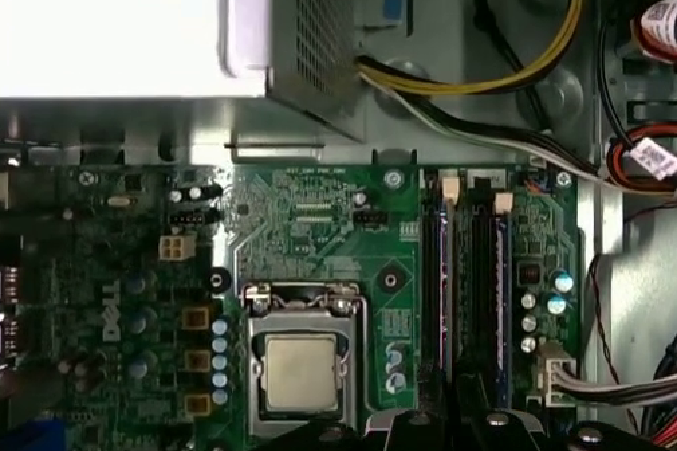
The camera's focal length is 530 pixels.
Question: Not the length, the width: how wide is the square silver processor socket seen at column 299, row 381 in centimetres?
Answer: 3.1 cm

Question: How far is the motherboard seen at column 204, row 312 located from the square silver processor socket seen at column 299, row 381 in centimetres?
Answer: 4.9 cm

